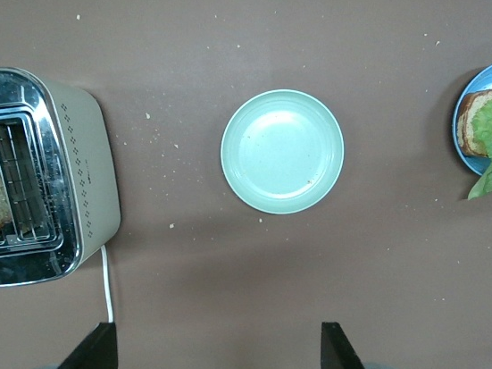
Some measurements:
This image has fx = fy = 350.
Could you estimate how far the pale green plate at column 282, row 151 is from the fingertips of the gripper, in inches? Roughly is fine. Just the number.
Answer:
17
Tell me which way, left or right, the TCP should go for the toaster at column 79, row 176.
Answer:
left
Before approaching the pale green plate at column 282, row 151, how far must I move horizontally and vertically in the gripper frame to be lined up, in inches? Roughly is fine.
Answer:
3 to the right / 4 up
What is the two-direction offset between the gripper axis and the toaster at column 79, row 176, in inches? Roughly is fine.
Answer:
7 to the left / 3 up
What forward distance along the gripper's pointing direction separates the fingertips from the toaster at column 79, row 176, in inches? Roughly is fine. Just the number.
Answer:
10
